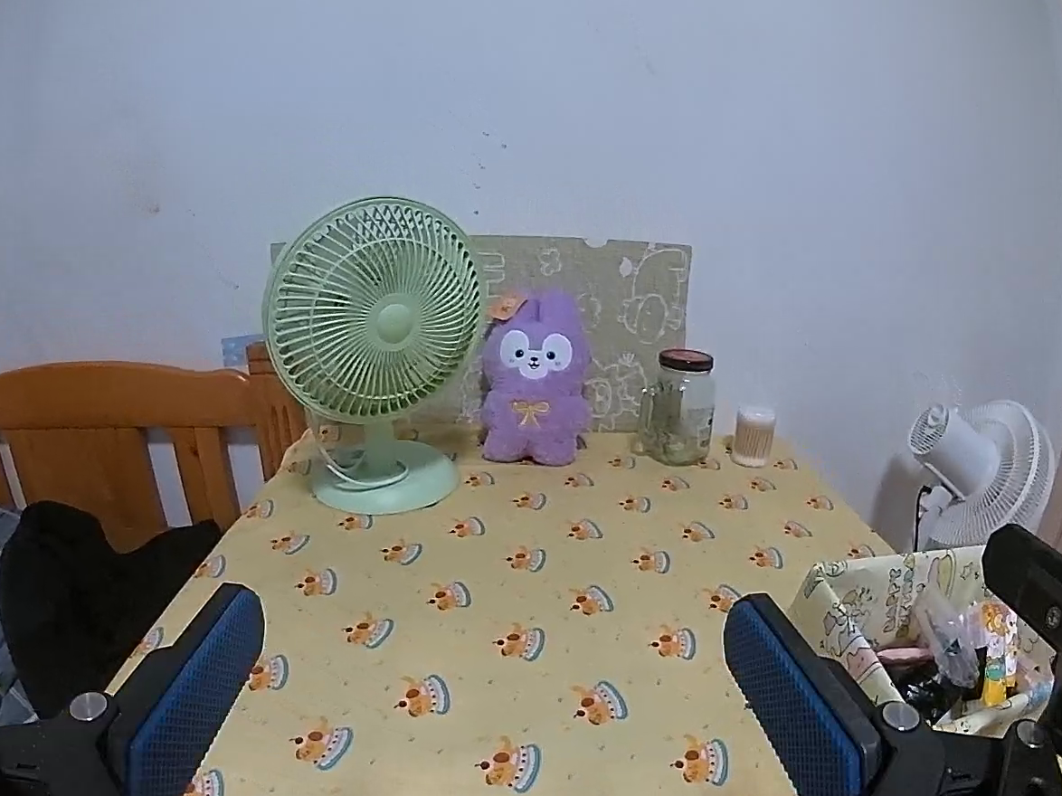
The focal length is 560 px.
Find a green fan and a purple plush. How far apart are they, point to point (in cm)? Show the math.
Green fan: at (375, 297), depth ≈ 48.2 cm
Purple plush: at (536, 355), depth ≈ 70.0 cm
Gap across the image ≈ 16.3 cm
Depth gap = 70.0 − 48.2 = 21.8 cm
Distance = √(gap across the image² + depth gap²) = √(16.3² + 21.8²) = 27.2 cm
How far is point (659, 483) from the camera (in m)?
0.66
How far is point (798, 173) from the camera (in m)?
0.68
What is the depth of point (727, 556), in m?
0.50
